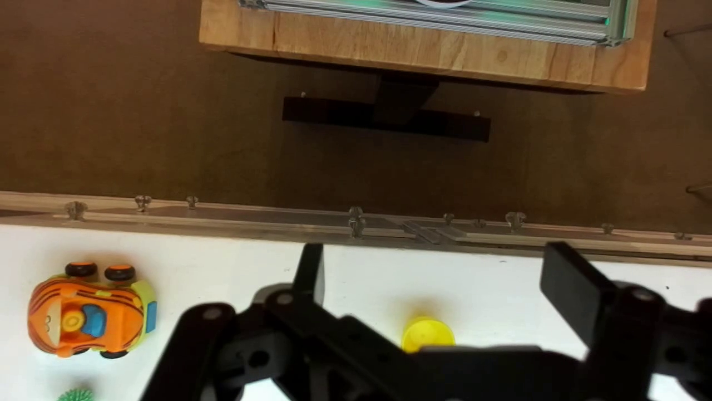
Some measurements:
**Question:** Roughly how far is the point at (x=652, y=167) from the point at (x=297, y=108) in the actual scene? Round it. Reply in plain English.
**Answer:** Roughly 4 feet in a straight line.

**Question:** I need to know which is nearer the camera, the orange car located at (x=92, y=317) or the point at (x=336, y=184). Reply in plain English.
**Answer:** The orange car located at (x=92, y=317) is nearer the lens.

**Question:** Camera distance of the point at (x=79, y=29)? Round it. Reply in plain English.
**Answer:** Depth: 4 feet.

